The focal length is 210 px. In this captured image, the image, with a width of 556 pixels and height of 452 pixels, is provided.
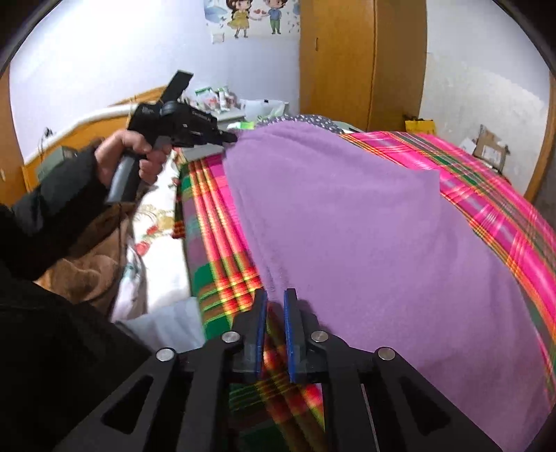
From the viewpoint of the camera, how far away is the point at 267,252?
16.0 centimetres

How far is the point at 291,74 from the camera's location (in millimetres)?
1404

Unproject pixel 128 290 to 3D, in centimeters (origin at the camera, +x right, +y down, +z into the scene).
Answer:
(-37.5, 13.1, 43.6)

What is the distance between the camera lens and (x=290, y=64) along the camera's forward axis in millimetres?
1338

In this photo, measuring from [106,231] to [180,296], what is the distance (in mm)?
376

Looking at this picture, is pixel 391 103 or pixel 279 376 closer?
pixel 279 376

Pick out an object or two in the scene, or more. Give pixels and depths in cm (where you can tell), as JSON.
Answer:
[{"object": "purple cloth", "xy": [365, 223], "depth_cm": 17.8}, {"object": "pink plaid cover", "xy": [493, 195]}]

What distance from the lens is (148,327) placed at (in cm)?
25.8

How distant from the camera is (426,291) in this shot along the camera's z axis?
12.7 centimetres

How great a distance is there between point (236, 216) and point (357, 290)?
0.420 feet

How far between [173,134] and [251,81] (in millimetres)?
1558

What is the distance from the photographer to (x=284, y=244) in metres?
0.17

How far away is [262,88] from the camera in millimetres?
1418

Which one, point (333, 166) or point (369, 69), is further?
point (369, 69)

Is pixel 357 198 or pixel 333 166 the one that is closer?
pixel 357 198

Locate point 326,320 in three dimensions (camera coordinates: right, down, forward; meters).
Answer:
(0.030, 0.050, 0.122)

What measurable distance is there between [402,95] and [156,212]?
155.1 cm

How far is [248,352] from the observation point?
7.2 cm
